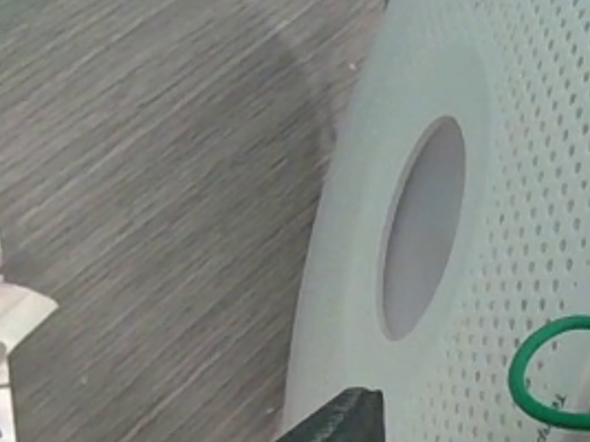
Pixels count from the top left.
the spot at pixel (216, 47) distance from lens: 33 centimeters
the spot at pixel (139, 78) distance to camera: 33 centimeters
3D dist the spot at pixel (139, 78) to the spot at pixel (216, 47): 3 centimeters
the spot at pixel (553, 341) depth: 14 centimeters
